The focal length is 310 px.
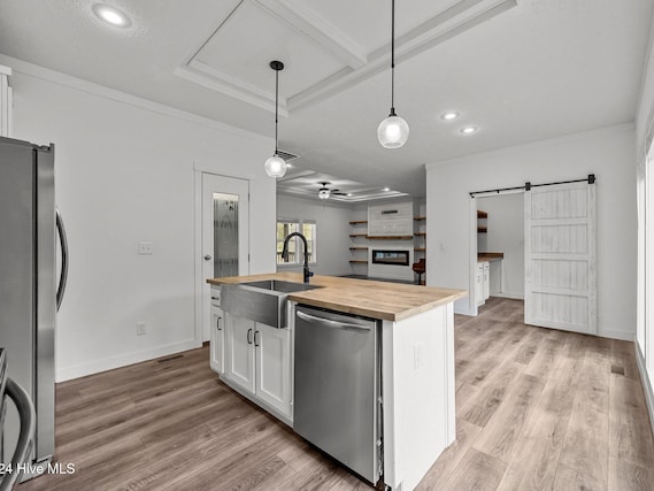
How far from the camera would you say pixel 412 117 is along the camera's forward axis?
3.52 metres

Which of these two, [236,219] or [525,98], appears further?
[236,219]

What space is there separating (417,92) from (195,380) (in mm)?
3296

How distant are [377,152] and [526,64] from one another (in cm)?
253

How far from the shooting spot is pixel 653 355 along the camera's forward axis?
2.23m

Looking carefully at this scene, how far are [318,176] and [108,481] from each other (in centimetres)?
592

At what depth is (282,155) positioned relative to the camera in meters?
5.03

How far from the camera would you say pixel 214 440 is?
1.91 m

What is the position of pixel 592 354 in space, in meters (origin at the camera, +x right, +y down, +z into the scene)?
(2.81, 1.16, 3.20)

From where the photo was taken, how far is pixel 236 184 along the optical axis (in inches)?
155

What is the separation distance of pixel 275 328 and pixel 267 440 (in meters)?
0.67

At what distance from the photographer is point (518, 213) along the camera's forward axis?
655cm

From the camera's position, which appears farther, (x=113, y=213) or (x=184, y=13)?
(x=113, y=213)

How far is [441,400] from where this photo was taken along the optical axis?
1.74 m

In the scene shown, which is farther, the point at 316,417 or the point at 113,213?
the point at 113,213

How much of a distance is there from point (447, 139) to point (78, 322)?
462 centimetres

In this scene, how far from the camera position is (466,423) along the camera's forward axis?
80.2 inches

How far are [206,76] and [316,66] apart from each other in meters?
1.04

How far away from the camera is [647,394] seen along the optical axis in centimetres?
217

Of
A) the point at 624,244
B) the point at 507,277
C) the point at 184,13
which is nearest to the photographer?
the point at 184,13

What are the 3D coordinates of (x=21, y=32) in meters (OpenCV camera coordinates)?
(-2.13, -1.48, 2.26)

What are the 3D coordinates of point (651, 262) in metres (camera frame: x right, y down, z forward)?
(2.58, 0.14, 2.38)

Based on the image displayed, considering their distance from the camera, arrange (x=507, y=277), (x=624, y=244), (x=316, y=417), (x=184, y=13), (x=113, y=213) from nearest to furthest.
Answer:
1. (x=316, y=417)
2. (x=184, y=13)
3. (x=113, y=213)
4. (x=624, y=244)
5. (x=507, y=277)
